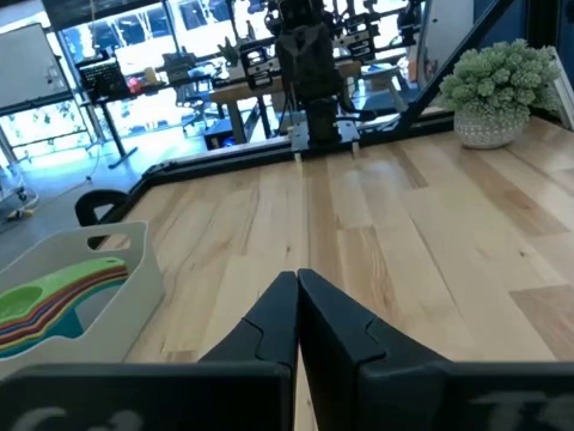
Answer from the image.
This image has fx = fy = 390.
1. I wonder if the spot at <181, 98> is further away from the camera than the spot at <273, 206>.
Yes.
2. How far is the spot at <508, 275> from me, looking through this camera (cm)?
37.0 cm.
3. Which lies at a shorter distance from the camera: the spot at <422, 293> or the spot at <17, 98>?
The spot at <422, 293>.
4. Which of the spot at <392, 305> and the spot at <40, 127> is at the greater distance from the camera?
The spot at <40, 127>.
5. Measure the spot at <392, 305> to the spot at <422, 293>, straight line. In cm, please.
3.3 cm.
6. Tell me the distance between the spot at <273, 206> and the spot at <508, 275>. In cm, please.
33.1 cm.
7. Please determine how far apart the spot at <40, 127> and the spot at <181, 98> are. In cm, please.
148.6 cm.
